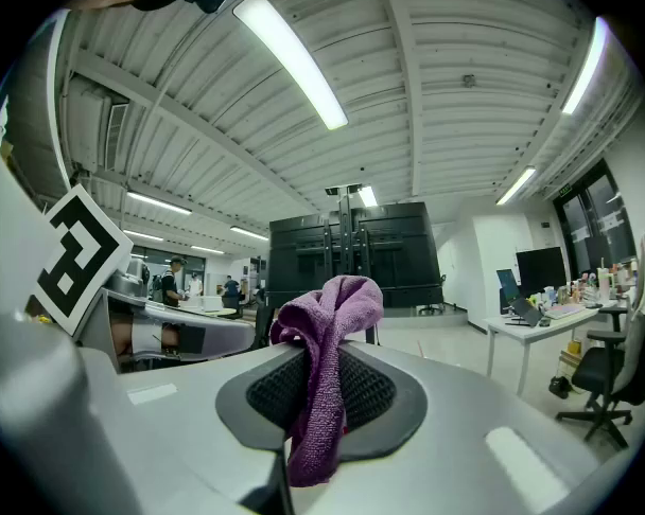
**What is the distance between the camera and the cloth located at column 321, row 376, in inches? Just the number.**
3.2

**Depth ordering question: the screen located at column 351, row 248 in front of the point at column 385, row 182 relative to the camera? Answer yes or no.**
yes

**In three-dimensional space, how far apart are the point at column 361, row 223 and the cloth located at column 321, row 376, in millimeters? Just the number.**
1071

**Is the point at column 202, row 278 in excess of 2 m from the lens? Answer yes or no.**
yes

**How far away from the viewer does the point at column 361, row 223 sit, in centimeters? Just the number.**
107.2

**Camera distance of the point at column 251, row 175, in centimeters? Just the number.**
229.2

